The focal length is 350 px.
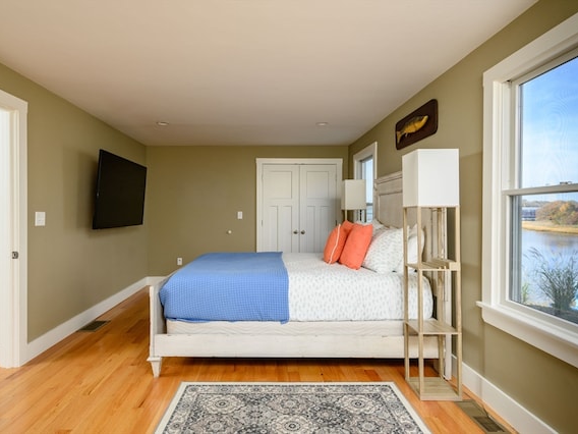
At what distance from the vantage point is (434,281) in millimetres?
2729

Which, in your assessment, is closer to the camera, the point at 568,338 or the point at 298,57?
the point at 568,338

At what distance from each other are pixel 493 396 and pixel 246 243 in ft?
13.4

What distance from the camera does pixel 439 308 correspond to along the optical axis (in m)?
2.54

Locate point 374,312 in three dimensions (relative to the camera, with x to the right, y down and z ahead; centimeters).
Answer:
(64, 71, 260)

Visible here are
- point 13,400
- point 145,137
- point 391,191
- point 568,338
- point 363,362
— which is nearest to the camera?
point 568,338

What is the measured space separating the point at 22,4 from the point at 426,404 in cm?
323

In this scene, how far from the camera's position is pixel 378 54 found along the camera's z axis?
2.41m

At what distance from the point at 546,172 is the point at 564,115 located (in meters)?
0.29

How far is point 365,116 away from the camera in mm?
3968

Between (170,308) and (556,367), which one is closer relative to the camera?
(556,367)

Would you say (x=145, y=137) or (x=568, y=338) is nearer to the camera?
(x=568, y=338)

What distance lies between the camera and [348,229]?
349cm

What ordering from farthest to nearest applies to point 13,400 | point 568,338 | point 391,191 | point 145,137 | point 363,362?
point 145,137 → point 391,191 → point 363,362 → point 13,400 → point 568,338

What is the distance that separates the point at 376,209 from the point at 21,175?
348 cm

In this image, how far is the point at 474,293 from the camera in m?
2.38

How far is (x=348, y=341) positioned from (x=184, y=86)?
2457mm

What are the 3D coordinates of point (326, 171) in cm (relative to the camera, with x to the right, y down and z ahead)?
(60, -74, 571)

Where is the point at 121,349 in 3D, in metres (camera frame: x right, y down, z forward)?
(-1.47, 1.16, 2.97)

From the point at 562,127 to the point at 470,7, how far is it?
0.78 m

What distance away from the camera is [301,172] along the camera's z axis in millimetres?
5701

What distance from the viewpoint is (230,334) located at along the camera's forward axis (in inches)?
99.8

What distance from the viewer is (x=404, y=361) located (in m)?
2.68
